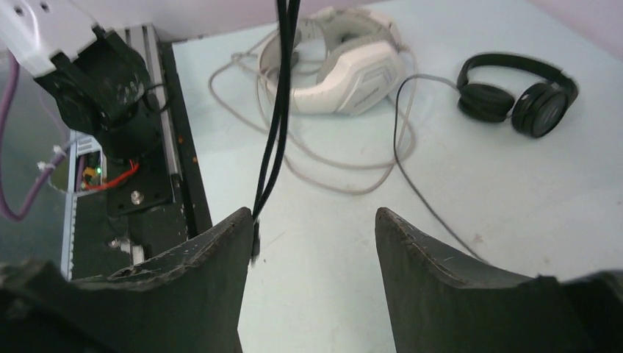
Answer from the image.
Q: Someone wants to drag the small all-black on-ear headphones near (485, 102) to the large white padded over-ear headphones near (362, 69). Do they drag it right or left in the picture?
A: Left
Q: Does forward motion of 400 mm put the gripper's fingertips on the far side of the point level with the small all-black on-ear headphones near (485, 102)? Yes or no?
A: Yes
